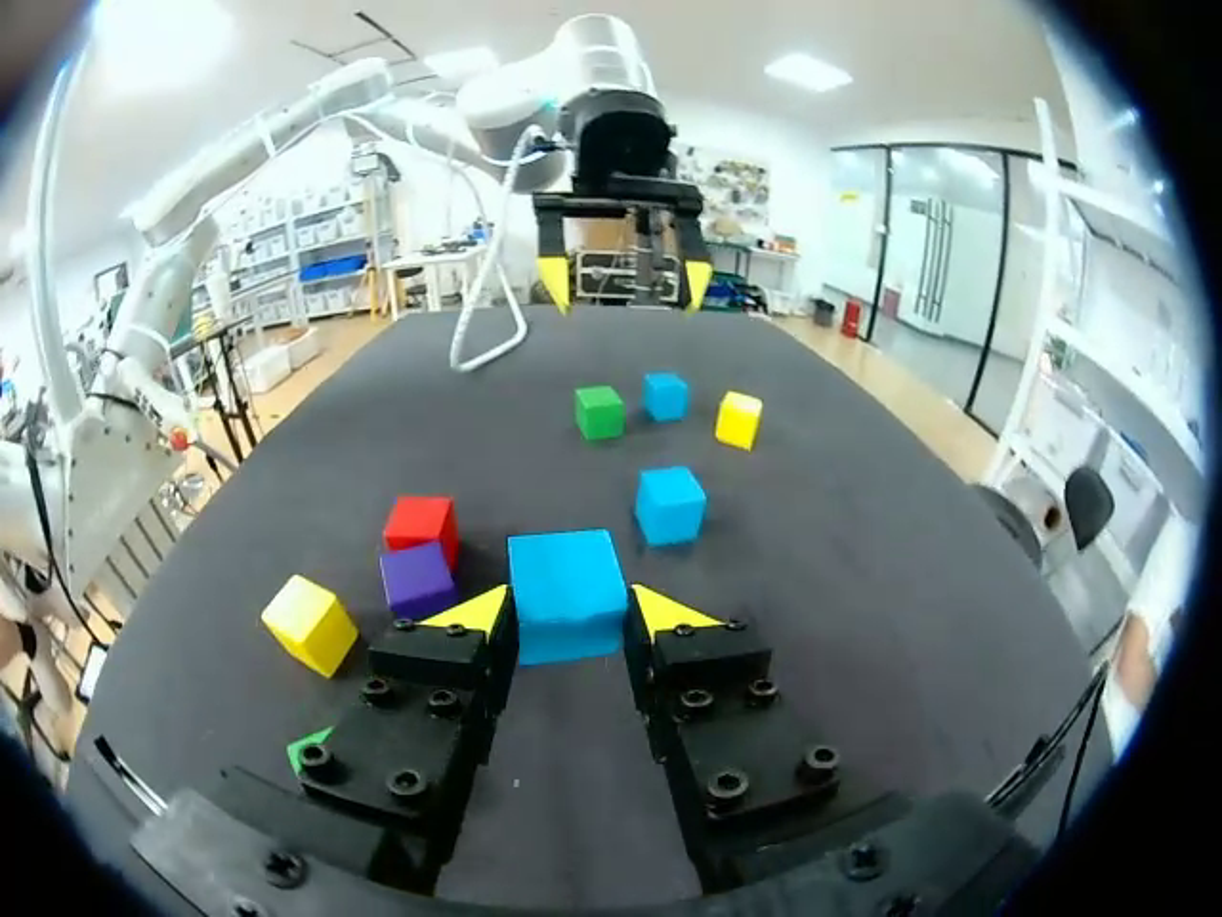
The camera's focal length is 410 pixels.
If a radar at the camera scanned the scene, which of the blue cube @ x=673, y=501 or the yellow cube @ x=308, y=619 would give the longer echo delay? the blue cube
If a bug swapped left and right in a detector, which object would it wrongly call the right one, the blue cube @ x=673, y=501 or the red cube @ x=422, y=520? the red cube
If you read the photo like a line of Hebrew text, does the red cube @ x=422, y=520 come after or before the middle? after
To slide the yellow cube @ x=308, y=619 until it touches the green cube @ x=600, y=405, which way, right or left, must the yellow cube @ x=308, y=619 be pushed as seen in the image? right
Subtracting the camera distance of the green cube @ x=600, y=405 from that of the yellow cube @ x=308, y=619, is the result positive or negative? negative
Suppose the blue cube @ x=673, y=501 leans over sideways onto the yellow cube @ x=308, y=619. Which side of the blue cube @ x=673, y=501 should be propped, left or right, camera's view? left
